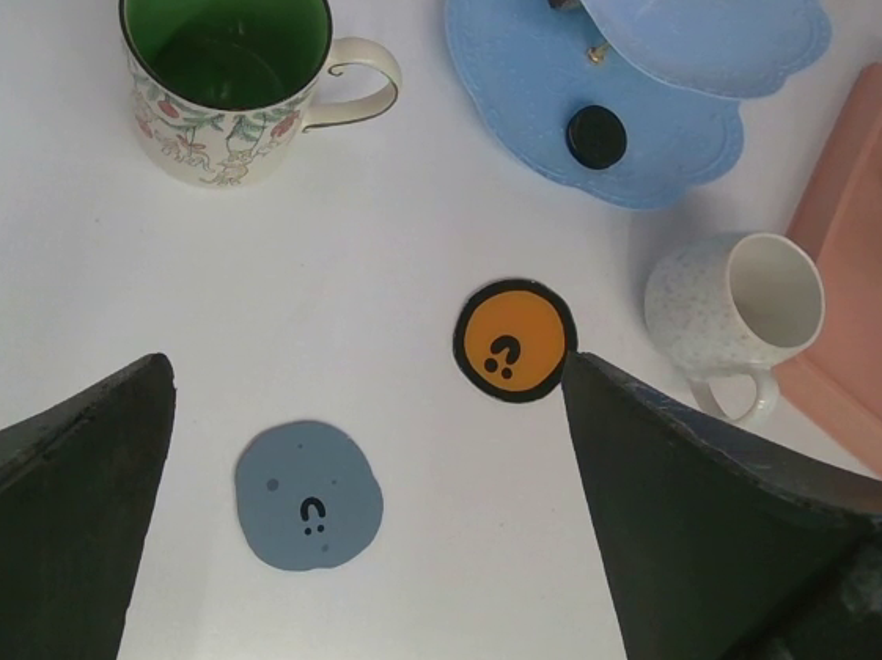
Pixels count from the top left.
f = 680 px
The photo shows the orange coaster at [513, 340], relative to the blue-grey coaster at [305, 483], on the right.
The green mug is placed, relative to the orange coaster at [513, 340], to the left in this shot.
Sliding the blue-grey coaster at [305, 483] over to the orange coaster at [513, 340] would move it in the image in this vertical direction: up.
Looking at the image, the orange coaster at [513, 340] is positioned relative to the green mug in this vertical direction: down.
